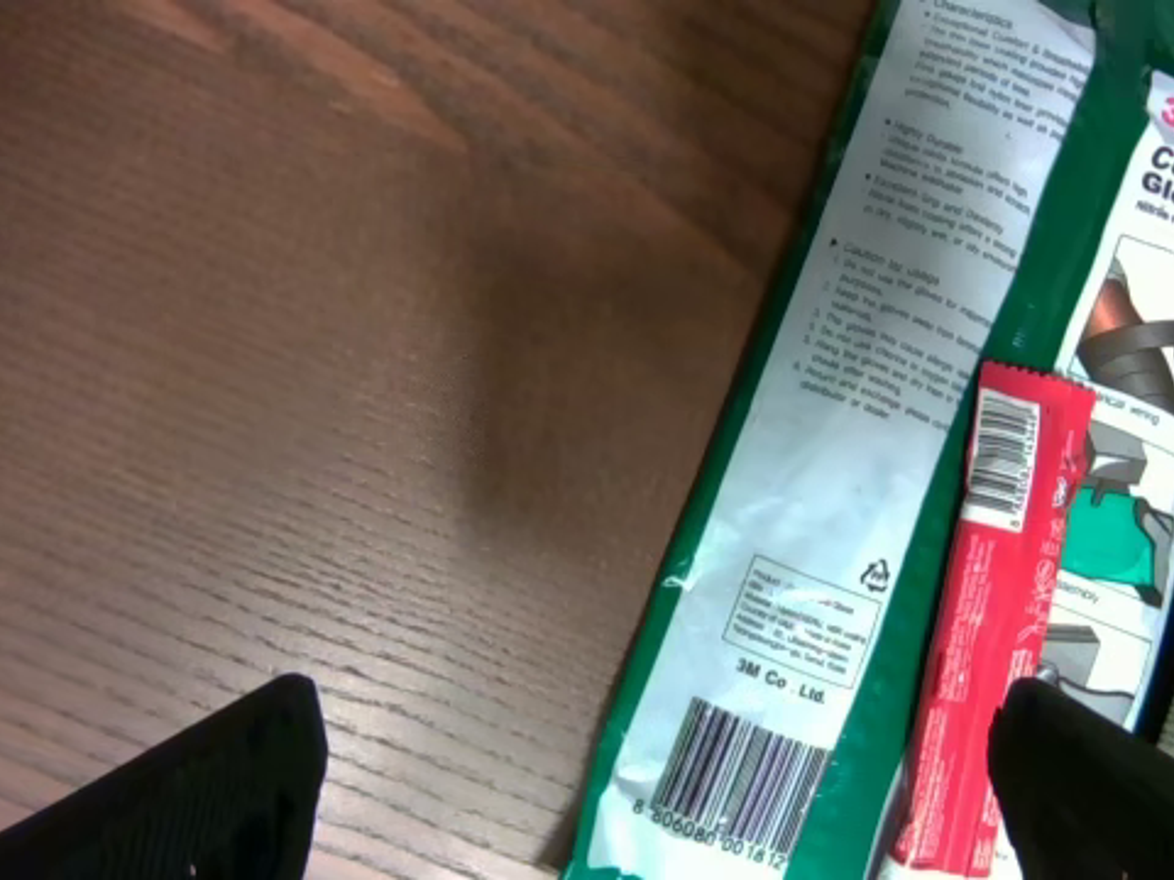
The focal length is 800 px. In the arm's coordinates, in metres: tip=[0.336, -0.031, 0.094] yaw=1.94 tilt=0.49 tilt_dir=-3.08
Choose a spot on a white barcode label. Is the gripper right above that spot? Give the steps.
White barcode label: pixel (1006, 416)
Going straight down, the gripper lands at: (580, 577)
Error right in the image ≈ 0.102 m
Error up in the image ≈ 0.042 m
Image right, in the arm's axes = (cos(yaw), sin(yaw)) = (cos(1.94), sin(1.94)) = (-0.361, 0.933)
Image up, in the arm's axes = (-sin(yaw), cos(yaw)) = (-0.933, -0.361)
Move = error right × image right + error up × image up = 0.102 × (-0.361, 0.933) + 0.042 × (-0.933, -0.361) = (-0.076, 0.080) m
New position = tip + move = (0.336, -0.031) + (-0.076, 0.080) = (0.260, 0.049) m
Length of the move = √((-0.076)² + 0.080²) = 0.110 m
Lined up (within 0.02 m)? 0.110 ≥ 0.02, so no
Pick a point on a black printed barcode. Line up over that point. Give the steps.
Black printed barcode: pixel (739, 778)
Going straight down, the gripper lands at: (580, 577)
Error right in the image ≈ 0.038 m
Error up in the image ≈ -0.047 m
Image right, in the arm's axes = (cos(yaw), sin(yaw)) = (cos(1.94), sin(1.94)) = (-0.361, 0.933)
Image up, in the arm's axes = (-sin(yaw), cos(yaw)) = (-0.933, -0.361)
Move = error right × image right + error up × image up = 0.038 × (-0.361, 0.933) + (-0.047) × (-0.933, -0.361) = (0.030, 0.052) m
New position = tip + move = (0.336, -0.031) + (0.030, 0.052) = (0.366, 0.021) m
Length of the move = √(0.030² + 0.052²) = 0.060 m
Lined up already (within 0.02 m)? 0.060 ≥ 0.02, so no
